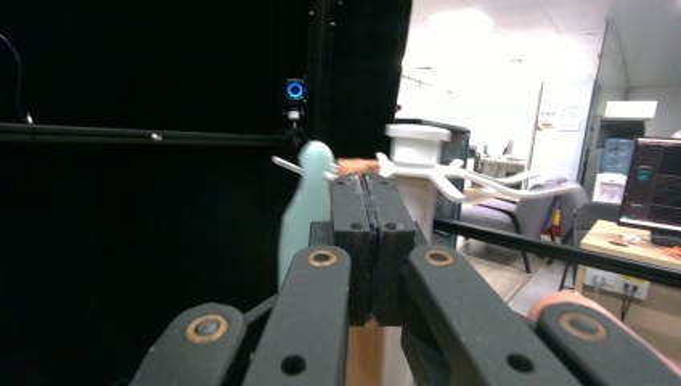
Taking depth into account, pixel column 532, row 129 and pixel column 511, row 150 are 0.36 metres apart.
The camera's distance to pixel column 511, row 150 comes out to 4.61 metres.
The scene depth at pixel column 159, row 41 is 0.99 metres.
From the camera's viewpoint, the closer of pixel column 656, row 151 and pixel column 532, row 129 is pixel column 656, row 151.
The depth of pixel column 445, row 74 is 4.95 metres.
From the lens, pixel column 179, row 148 is about 1.08 metres away.
The z-distance from the camera to pixel column 289, row 124 is 1.37 metres.
